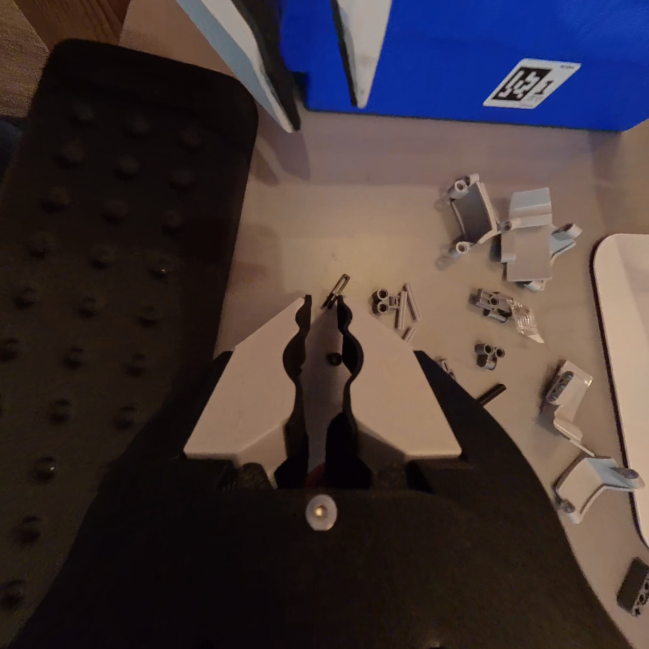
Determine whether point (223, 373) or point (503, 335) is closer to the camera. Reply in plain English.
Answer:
Point (223, 373), it seems.
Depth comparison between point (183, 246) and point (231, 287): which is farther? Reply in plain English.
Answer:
Point (231, 287) is deeper.
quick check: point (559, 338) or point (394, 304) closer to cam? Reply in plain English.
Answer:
Point (394, 304) is nearer the lens.
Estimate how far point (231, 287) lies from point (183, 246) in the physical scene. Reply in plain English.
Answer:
About 31 mm apart.
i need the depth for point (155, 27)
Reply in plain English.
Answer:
Maybe 158 mm.
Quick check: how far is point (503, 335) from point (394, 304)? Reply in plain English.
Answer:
Just about 81 mm.
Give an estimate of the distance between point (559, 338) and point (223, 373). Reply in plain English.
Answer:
They're about 219 mm apart.
